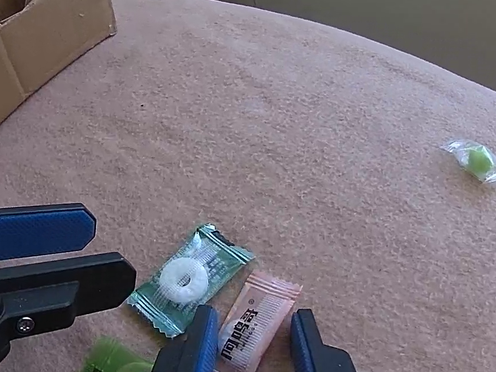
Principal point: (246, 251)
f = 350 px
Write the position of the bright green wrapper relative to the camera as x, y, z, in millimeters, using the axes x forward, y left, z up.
112, 50, -49

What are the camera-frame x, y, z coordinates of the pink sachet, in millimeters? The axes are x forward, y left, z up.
122, -3, -35

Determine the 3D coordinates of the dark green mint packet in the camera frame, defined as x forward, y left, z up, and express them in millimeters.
130, 22, -19

